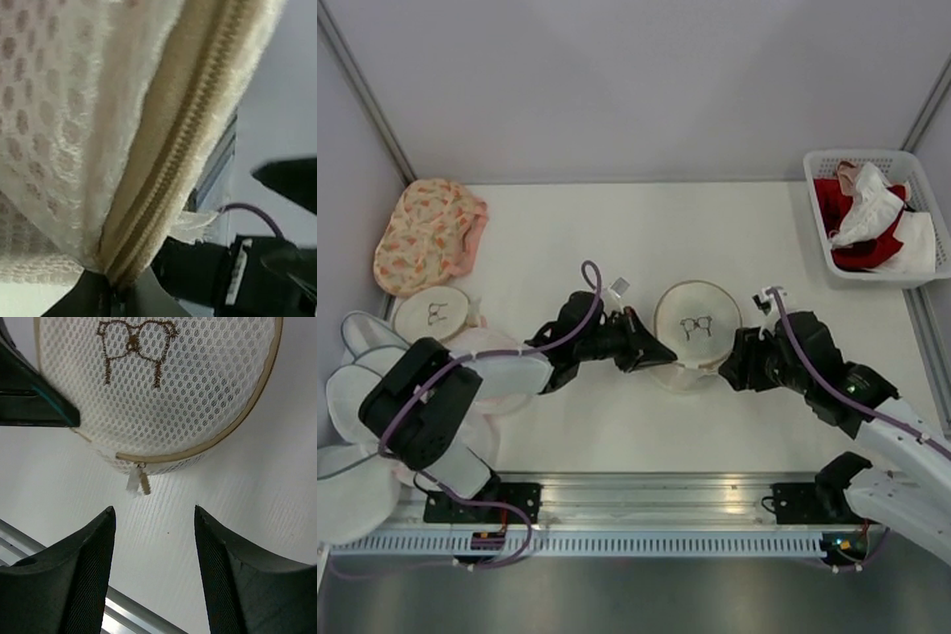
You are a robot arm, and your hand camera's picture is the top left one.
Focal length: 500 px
The distance from the camera to the beige zipper at 198,114 is 10 cm.
Of the two, point 66,143 and point 308,149, the farther is point 308,149.
Relative to the camera, point 196,153 sits at a depth of 10 cm.
